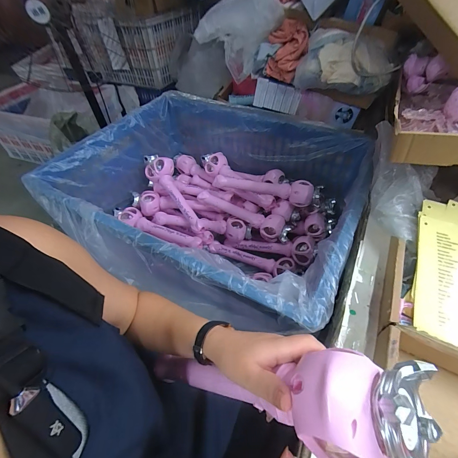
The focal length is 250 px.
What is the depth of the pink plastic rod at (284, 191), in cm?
88.0
